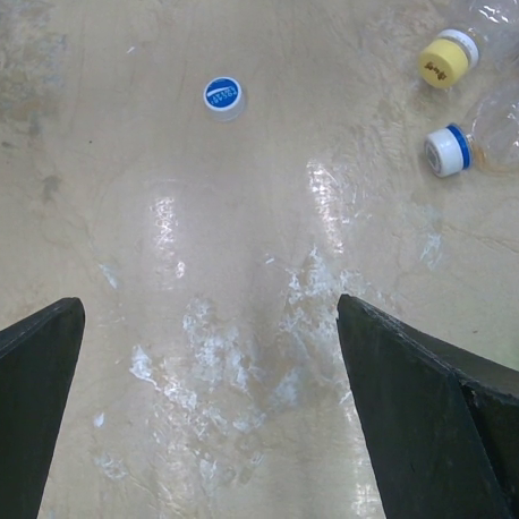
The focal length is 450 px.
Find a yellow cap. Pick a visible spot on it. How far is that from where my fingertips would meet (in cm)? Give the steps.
Where the fingertips would meet: at (207, 307), depth: about 14.9 cm
Yellow cap: at (443, 60), depth: about 27.6 cm
Ahead = object depth - fingertip depth = 27.6 - 14.9 = 12.7 cm
Right of the fingertips: about 14.7 cm
Down from the fingertips: about -13.9 cm
Straight-line distance = sqrt(ahead^2 + right^2 + down^2) = sqrt(12.7^2 + 14.7^2 + (-13.9)^2) = 23.9 cm
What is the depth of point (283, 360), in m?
0.294
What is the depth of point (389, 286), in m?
0.292
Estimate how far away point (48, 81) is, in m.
0.381
